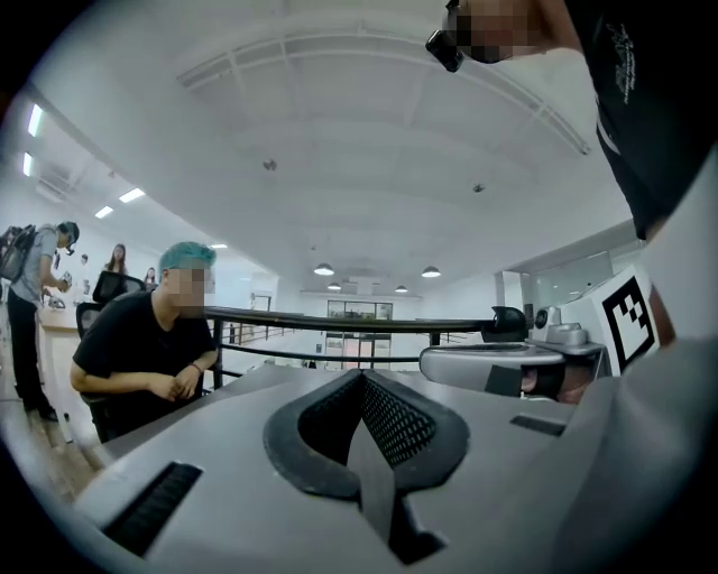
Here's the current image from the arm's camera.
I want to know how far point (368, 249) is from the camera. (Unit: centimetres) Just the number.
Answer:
566
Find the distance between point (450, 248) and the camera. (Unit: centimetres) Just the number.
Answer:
520
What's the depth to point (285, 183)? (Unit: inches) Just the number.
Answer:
118
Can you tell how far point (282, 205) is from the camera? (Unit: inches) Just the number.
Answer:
141
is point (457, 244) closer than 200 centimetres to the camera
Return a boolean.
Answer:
False
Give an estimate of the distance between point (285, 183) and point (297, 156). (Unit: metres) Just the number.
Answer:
0.71
